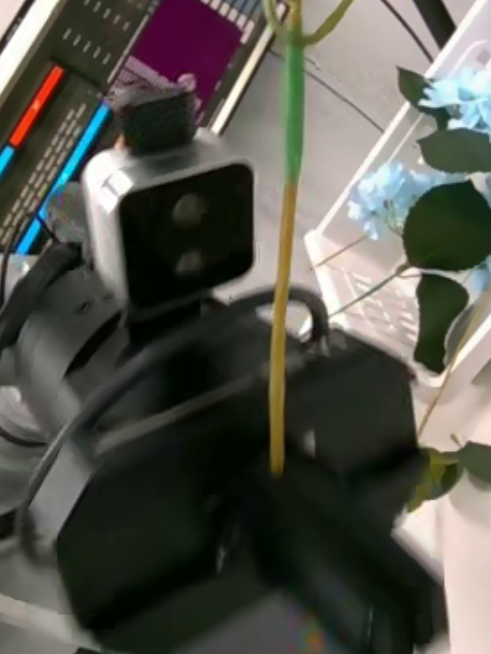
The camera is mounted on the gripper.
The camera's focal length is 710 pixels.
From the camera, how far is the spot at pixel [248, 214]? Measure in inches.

7.9 in

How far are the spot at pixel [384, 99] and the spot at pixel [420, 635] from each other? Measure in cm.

232.9 cm

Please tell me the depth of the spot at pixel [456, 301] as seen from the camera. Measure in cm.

65.5 cm

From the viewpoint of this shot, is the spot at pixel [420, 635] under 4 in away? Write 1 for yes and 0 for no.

0

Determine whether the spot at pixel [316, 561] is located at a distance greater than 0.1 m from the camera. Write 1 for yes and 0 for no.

1

